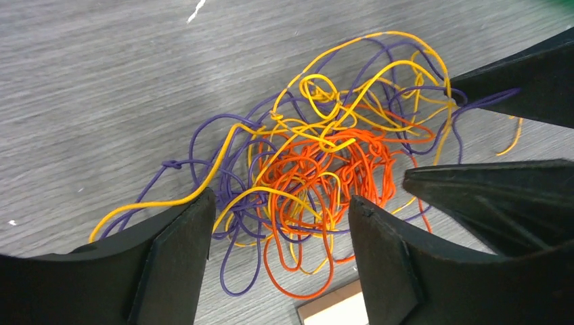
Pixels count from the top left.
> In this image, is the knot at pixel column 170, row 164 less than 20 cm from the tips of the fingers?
Yep.
